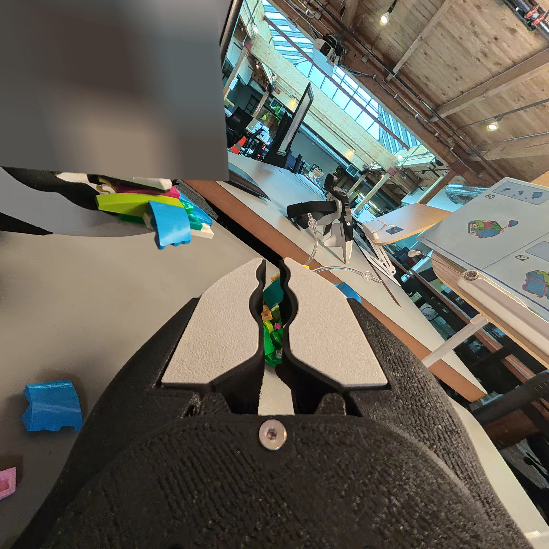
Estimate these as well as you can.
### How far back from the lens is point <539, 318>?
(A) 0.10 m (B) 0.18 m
B

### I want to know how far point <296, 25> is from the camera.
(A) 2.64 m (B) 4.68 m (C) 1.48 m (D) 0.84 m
B

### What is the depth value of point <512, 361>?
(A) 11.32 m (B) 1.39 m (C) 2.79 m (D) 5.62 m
B

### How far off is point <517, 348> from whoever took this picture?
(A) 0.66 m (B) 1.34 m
B

